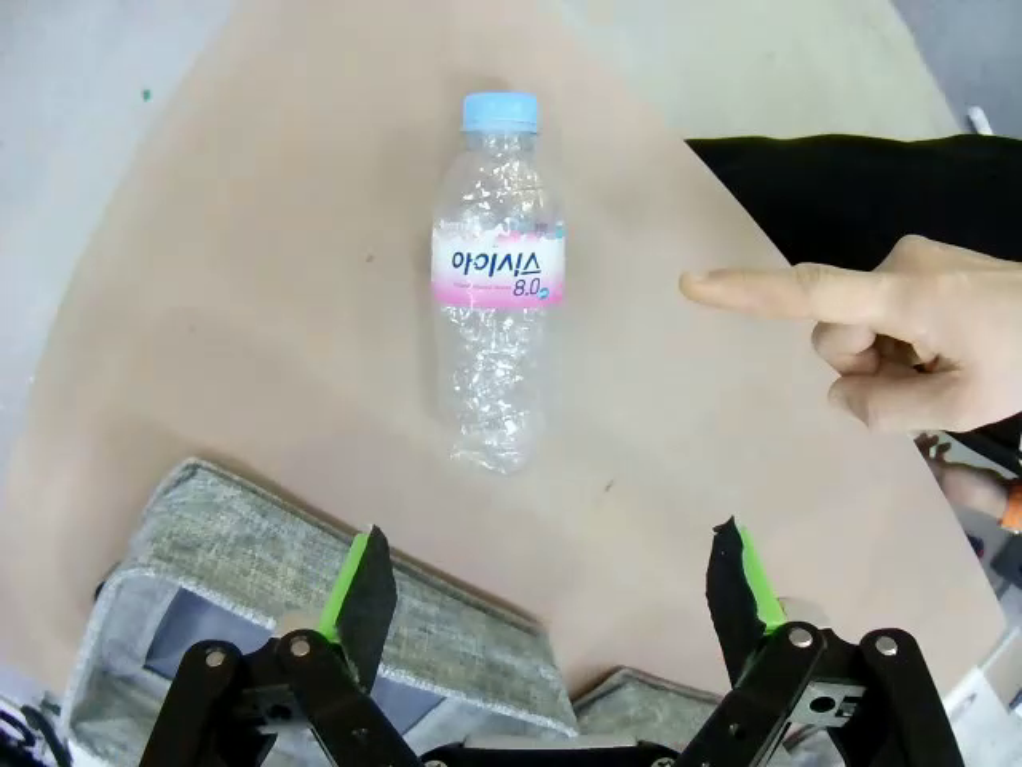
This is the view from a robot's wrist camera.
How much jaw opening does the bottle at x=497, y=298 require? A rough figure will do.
Close to 6 cm.

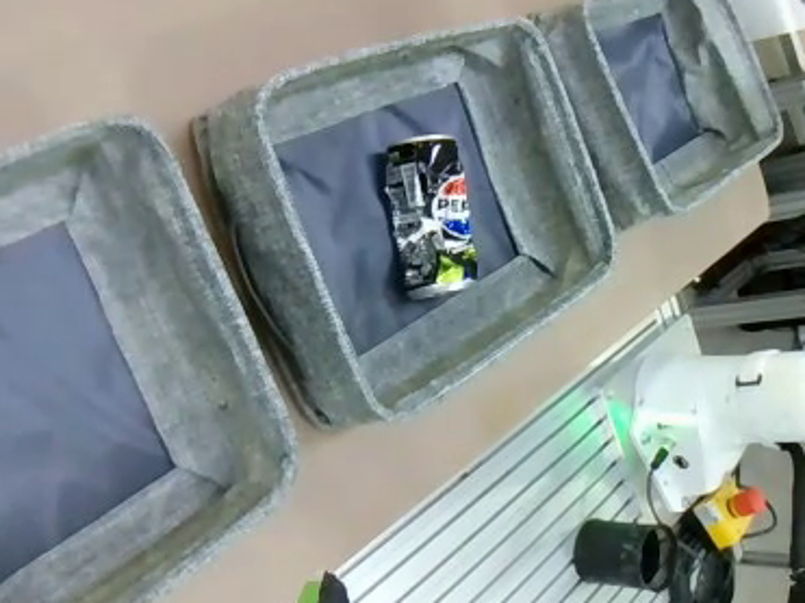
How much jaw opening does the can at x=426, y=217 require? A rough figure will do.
Close to 6 cm.

